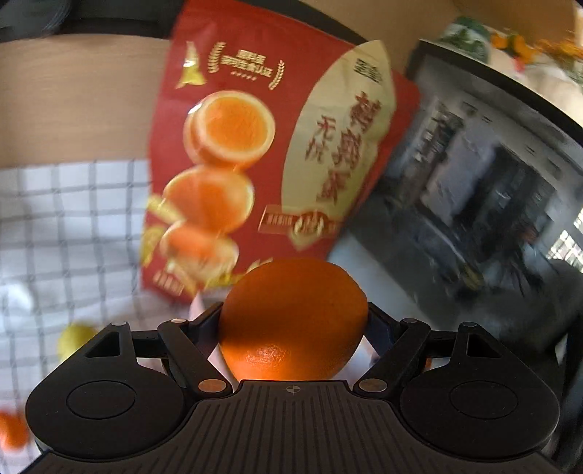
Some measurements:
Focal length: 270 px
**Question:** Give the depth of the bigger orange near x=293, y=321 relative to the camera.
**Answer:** 10.8 cm

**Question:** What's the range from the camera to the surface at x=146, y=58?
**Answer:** 19.6 cm

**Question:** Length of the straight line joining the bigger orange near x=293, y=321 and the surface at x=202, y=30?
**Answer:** 21.7 cm

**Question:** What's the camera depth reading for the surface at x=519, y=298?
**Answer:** 30.8 cm

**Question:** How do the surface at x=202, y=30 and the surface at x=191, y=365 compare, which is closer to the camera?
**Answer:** the surface at x=191, y=365

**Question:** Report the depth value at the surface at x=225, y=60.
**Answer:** 18.0 cm

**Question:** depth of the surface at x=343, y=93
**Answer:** 22.7 cm

